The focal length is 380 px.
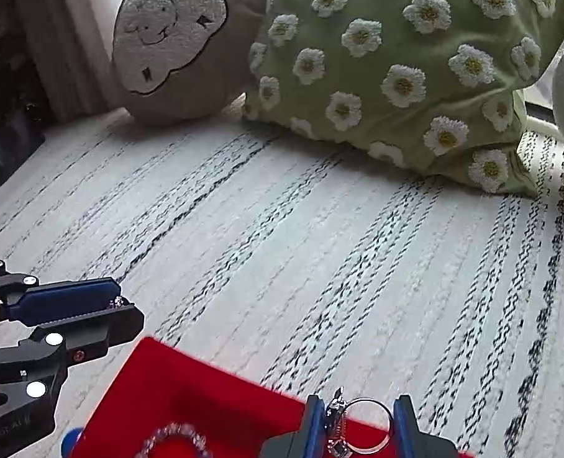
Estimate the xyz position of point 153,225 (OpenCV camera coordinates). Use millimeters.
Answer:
(-143, -8, 411)

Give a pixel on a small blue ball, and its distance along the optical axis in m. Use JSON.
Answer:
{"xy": [72, 440], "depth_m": 0.188}

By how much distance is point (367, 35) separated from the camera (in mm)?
364

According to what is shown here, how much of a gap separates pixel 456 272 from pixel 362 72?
23.2cm

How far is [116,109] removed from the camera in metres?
0.782

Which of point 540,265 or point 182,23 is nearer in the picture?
point 540,265

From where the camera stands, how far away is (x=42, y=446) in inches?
9.19

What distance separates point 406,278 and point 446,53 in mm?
230

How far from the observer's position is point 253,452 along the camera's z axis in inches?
8.16

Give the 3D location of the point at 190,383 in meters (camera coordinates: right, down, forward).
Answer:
(-0.064, 0.098, 0.232)

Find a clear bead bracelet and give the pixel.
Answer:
(176, 444)

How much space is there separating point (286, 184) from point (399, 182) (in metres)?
0.122

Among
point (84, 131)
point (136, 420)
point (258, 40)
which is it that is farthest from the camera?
point (84, 131)

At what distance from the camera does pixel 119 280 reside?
1.164 ft

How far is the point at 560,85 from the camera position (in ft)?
1.010

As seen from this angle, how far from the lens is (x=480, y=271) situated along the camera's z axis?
285mm

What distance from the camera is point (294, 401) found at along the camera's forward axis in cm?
18.1

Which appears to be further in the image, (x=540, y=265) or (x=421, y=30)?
(x=421, y=30)

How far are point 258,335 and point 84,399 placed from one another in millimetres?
158
